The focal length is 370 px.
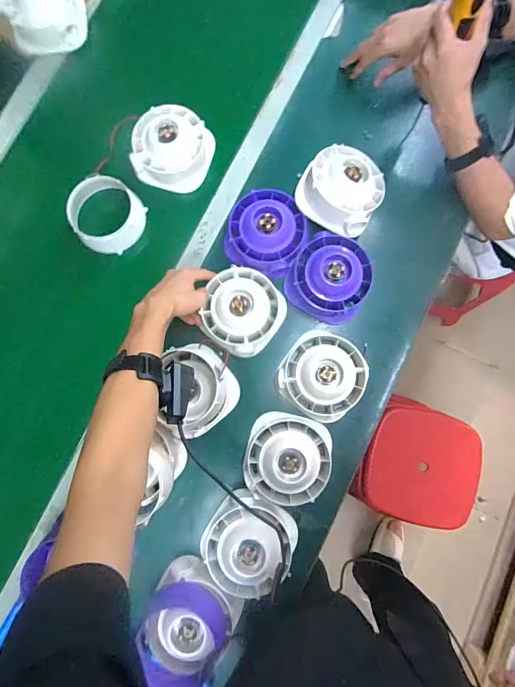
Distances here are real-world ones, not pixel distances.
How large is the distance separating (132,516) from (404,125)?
769mm

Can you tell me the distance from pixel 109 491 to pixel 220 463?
341 millimetres

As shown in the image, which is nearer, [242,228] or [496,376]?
[242,228]

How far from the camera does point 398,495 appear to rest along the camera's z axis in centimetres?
88.3

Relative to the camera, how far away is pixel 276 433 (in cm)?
57.0

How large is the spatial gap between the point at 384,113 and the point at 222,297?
478 mm

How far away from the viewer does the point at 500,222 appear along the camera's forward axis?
1.998ft

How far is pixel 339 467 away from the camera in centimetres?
61.0

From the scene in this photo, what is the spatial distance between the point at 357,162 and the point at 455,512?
0.81 meters

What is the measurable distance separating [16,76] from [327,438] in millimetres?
862

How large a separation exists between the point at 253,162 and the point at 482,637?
152.0 cm

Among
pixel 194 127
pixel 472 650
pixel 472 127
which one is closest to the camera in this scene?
pixel 472 127

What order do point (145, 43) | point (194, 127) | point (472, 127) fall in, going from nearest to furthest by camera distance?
point (472, 127) → point (194, 127) → point (145, 43)

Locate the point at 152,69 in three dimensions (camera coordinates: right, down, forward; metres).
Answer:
(-0.231, -0.603, 0.804)

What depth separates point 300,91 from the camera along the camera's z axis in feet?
2.25

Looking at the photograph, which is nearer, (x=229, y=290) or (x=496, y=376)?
(x=229, y=290)

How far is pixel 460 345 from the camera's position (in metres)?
1.36

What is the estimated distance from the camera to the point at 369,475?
2.928 ft

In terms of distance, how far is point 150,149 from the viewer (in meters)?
0.64

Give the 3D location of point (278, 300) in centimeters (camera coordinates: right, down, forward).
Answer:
(3.4, -7.0, 60.2)

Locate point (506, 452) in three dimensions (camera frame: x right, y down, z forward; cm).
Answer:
(90.7, 39.6, 133.1)

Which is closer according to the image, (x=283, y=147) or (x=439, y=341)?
(x=283, y=147)

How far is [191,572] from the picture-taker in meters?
0.56
